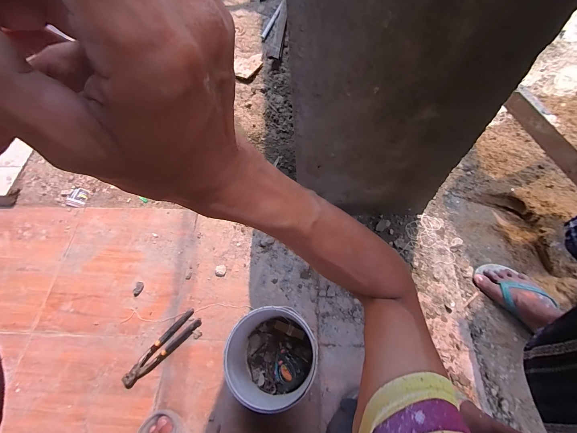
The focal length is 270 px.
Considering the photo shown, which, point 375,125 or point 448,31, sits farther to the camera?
point 375,125

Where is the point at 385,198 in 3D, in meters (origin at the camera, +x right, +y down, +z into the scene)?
(0.288, -0.052, 0.801)

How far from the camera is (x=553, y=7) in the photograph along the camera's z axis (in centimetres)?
35.6

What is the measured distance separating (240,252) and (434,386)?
67.3 centimetres

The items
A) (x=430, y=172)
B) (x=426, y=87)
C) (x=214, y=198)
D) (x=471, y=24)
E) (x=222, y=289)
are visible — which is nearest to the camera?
(x=214, y=198)

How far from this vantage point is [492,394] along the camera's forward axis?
0.666 metres

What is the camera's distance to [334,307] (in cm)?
74.8

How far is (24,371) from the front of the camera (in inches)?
27.69

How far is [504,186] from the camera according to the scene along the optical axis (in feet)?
3.021

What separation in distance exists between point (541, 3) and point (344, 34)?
25.2cm

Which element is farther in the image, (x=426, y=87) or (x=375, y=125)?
(x=375, y=125)

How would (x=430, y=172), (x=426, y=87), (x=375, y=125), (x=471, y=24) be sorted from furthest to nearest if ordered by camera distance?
(x=430, y=172) → (x=375, y=125) → (x=426, y=87) → (x=471, y=24)

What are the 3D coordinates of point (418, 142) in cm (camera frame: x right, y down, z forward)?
(28.2, -16.0, 58.7)

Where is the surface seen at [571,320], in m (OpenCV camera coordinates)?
(0.342, 0.125, 0.327)

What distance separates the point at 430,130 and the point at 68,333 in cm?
104.6

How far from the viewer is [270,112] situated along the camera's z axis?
102.1cm

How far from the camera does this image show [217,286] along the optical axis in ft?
2.606

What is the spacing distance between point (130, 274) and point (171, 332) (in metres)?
0.233

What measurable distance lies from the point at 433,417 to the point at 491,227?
2.802 feet

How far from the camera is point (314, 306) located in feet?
2.483

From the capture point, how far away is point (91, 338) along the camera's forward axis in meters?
0.743

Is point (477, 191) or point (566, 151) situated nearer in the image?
point (566, 151)

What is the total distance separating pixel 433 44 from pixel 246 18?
4.012 ft
